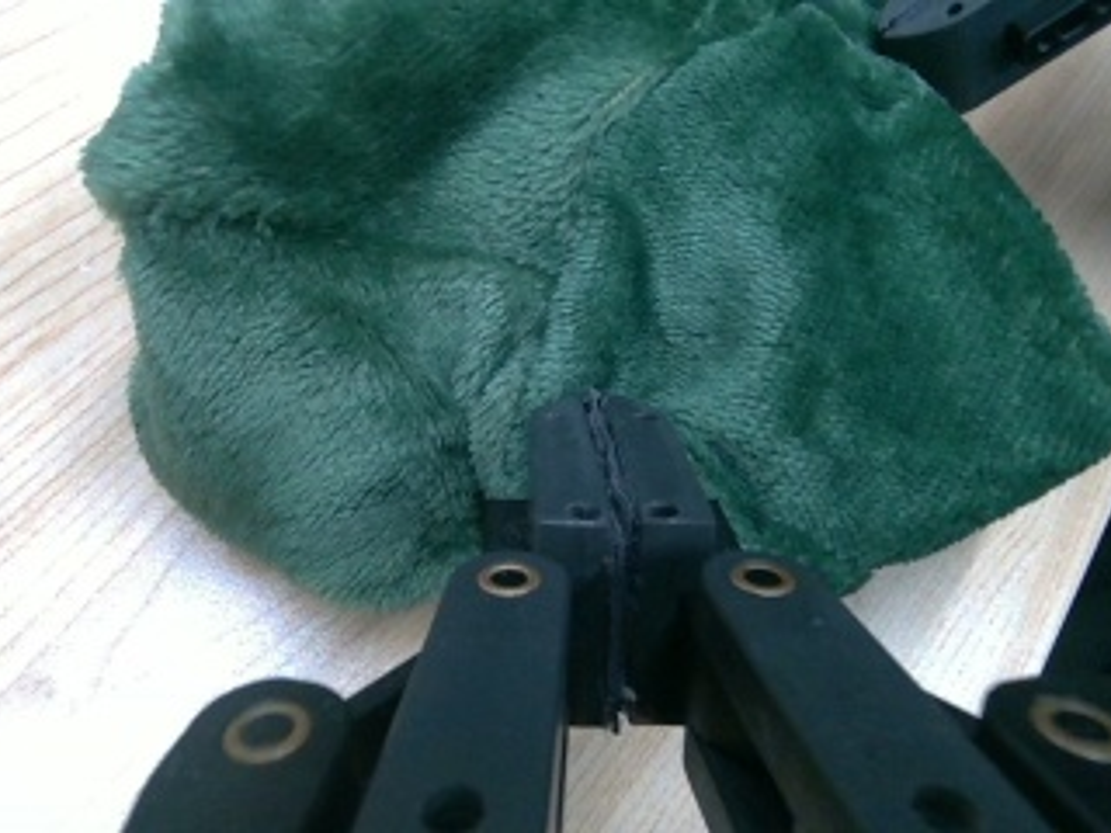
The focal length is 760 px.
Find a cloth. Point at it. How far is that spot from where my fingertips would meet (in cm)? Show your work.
Where the fingertips would meet: pixel (578, 466), depth ~ 11.4 cm
Cloth: pixel (473, 206), depth ~ 12.4 cm
Ahead = object depth - fingertip depth = 12.4 - 11.4 = 1.0 cm
Right of the fingertips ~ -1.6 cm
Down from the fingertips ~ -4.2 cm
Total distance = sqrt(ahead**2 + right**2 + down**2) = sqrt(1.0**2 + (-1.6)**2 + (-4.2)**2) = 4.6 cm
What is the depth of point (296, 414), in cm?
11.2
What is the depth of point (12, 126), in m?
0.159
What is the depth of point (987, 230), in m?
0.107
